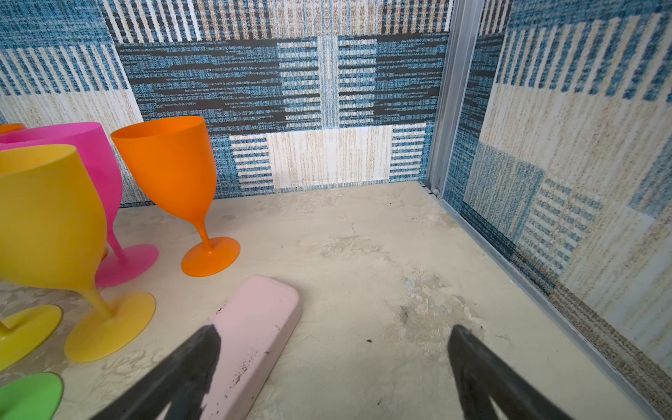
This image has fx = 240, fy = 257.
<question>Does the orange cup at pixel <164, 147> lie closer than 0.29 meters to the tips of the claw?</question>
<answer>Yes</answer>
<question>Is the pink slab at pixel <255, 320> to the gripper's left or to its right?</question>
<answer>Left</answer>
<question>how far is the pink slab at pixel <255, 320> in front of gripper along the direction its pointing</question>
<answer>Roughly 0.089 meters</answer>
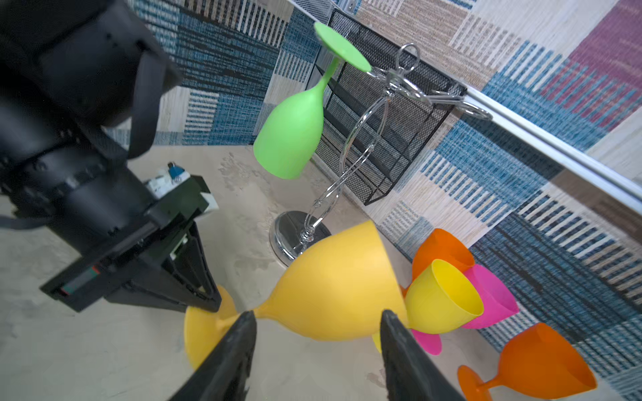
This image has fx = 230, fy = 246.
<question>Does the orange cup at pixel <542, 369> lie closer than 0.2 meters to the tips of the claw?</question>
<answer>No</answer>
